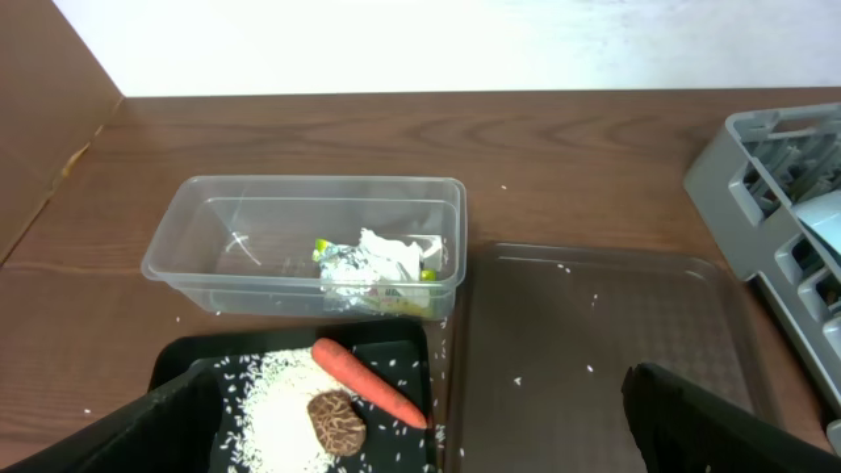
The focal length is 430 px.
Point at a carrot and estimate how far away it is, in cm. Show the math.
Position in the image: (334, 359)
Edge pixels: (315, 344), (420, 428)
Apparent span = √((420 − 315)² + (428 − 344)²) = 134 px
Real span ≈ 13.1 cm
Distance = focal length × real span ÷ apparent span = 430 × 13.1 ÷ 134 = 42.0 cm
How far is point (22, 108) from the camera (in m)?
0.578
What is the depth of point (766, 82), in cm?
65.3
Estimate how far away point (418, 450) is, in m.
0.394
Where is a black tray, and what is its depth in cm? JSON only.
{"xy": [386, 340], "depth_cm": 45.6}
